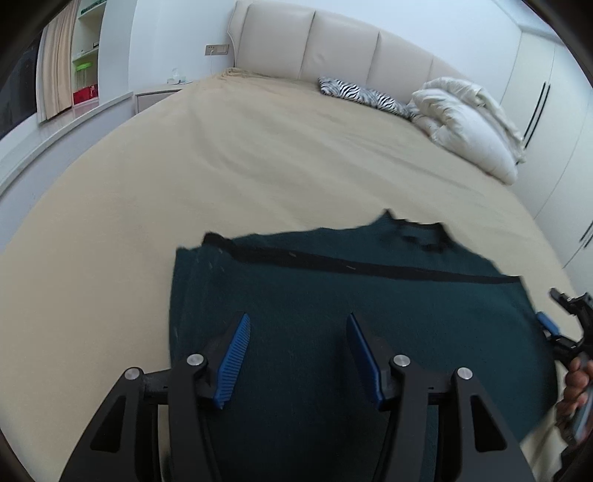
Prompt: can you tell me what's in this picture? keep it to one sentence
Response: a dark green garment lies folded on a beige bed in a bedroom, with black and blue gripper fingers in front of it, another gripper held by a hand at the right, and bedding by the padded headboard.

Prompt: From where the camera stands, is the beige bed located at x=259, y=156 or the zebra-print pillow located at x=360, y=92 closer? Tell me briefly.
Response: The beige bed.

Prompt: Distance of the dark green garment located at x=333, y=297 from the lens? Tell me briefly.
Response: 0.163 m or so.

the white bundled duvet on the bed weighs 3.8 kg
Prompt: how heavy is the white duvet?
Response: 3.8 kg

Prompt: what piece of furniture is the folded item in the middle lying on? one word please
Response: bed

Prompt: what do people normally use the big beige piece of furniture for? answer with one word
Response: sleeping

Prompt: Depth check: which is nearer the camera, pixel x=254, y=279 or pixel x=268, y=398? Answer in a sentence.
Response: Pixel x=268, y=398 is closer to the camera.

